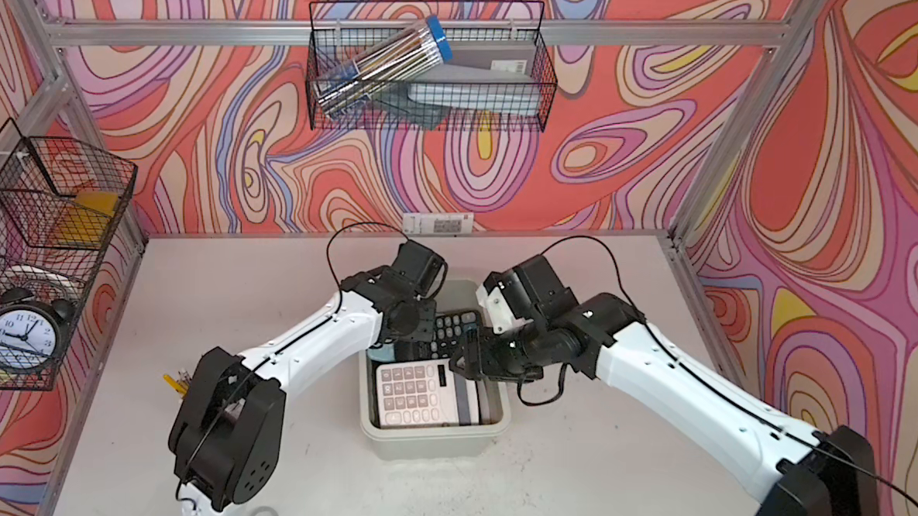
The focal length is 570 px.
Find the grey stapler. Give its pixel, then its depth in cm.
(491, 88), 89.8 cm
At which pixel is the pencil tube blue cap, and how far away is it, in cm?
(424, 46), 79.1 cm
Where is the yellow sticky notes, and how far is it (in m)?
(86, 221), 0.799 m
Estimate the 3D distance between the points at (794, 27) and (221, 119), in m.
0.966
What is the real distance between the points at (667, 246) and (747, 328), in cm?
26.4
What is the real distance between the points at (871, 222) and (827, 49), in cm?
28.3
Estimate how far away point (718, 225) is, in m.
1.141
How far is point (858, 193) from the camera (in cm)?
79.3
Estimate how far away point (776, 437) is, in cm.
45.8
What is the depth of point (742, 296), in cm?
106.0
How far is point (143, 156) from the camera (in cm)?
111.2
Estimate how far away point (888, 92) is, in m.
0.751
